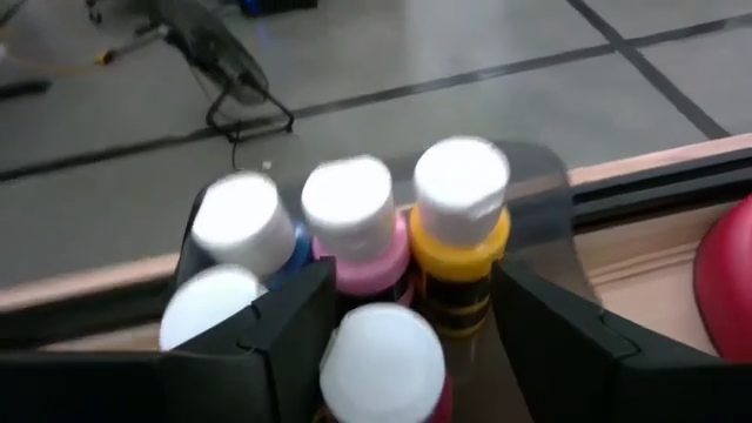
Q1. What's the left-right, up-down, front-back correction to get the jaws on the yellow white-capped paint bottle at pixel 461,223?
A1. 13 mm right, 17 mm up, 2 mm forward

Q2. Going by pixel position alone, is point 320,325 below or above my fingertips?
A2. below

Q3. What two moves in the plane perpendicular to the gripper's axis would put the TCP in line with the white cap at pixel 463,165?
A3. 14 mm right, 32 mm up

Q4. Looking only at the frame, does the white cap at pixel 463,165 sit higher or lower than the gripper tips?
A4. higher

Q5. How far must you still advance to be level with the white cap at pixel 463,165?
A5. 11 mm

